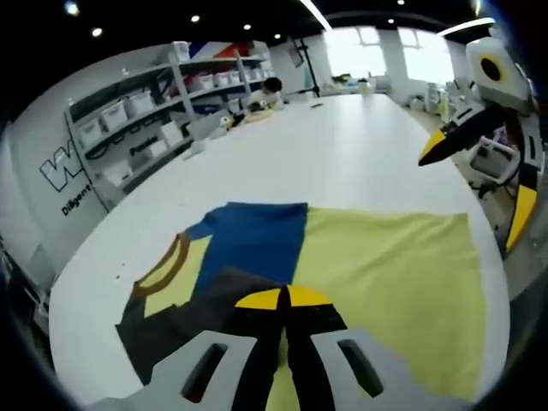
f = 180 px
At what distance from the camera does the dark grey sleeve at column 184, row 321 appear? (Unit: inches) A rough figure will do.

6 in.

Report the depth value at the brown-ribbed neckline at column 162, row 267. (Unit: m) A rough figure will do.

0.23 m.

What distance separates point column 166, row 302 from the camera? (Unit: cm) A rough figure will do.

17 cm.

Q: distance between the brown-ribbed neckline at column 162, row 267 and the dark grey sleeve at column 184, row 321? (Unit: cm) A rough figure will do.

11 cm.

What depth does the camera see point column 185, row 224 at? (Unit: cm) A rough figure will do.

31 cm.

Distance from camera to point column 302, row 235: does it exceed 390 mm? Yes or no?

No.

